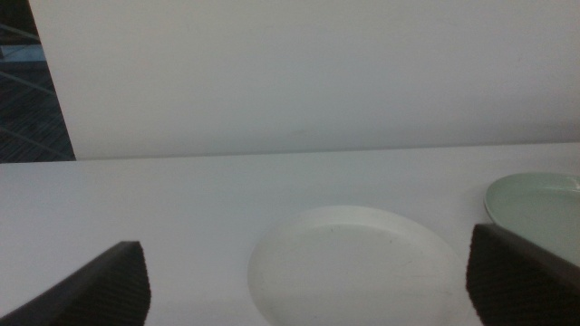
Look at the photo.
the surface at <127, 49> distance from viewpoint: 54cm.
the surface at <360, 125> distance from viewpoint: 63cm.
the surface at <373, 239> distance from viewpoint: 41cm.
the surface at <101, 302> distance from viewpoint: 9cm.
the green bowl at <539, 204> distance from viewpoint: 46cm.
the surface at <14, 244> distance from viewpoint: 41cm.
